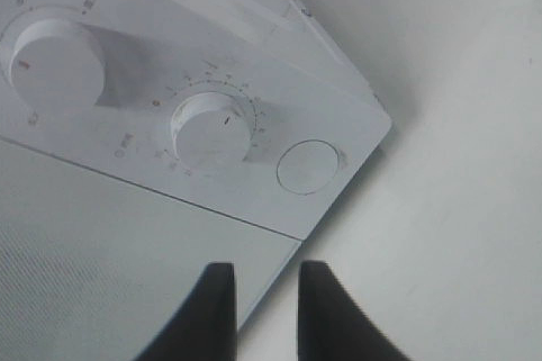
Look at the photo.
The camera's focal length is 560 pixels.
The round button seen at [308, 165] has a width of 1.3 inches.
